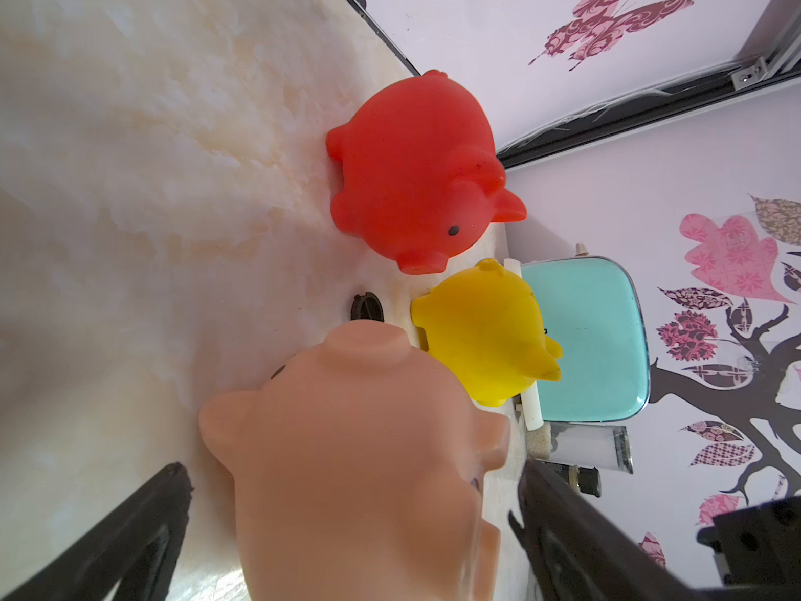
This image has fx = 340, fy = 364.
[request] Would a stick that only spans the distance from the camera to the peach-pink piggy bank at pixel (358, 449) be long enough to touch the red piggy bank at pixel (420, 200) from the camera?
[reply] No.
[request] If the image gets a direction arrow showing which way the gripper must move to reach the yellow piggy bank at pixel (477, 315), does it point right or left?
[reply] Right.
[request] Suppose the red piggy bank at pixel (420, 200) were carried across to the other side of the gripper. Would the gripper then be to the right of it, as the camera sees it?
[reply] Yes.
